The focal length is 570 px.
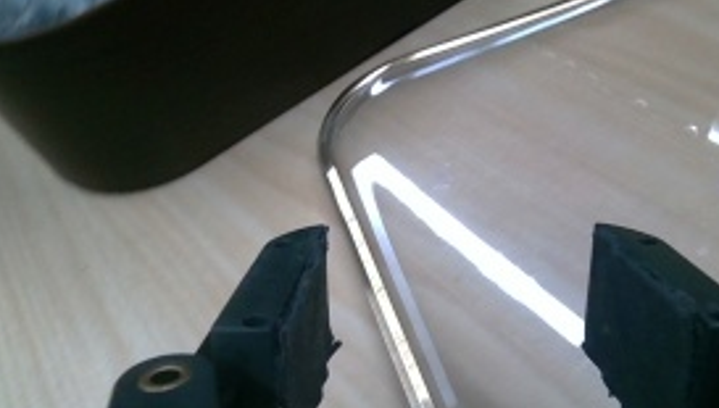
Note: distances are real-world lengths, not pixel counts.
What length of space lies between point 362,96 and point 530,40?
6.7cm

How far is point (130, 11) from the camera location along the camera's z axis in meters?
0.165

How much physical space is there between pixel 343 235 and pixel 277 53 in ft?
0.227

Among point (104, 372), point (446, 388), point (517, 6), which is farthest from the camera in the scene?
point (517, 6)

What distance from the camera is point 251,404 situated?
6.5 centimetres

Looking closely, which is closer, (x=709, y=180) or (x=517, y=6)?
(x=709, y=180)

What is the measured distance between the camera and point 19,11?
0.643 ft

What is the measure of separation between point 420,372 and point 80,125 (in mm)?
126

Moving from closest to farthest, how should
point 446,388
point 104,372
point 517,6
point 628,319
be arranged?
point 628,319
point 446,388
point 104,372
point 517,6

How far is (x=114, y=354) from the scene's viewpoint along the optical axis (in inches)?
6.59

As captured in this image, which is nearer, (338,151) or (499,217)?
(499,217)

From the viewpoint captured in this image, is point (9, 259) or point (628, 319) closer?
point (628, 319)

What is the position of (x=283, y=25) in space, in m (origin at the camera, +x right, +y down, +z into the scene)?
(-0.025, -0.059, 0.194)

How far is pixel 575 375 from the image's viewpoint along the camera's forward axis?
0.133 meters

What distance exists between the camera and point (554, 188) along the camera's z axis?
0.552ft

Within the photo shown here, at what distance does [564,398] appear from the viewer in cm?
13.1

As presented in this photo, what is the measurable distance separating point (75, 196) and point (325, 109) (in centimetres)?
9.4

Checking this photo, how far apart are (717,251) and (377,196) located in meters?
0.098

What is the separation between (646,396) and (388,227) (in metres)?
0.107

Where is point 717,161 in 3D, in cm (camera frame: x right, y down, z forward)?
(10.7, -1.3, 16.1)

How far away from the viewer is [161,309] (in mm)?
174

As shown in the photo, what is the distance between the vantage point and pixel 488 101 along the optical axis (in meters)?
0.197

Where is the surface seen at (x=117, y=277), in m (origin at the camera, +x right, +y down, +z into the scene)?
(-0.075, 0.023, 0.185)
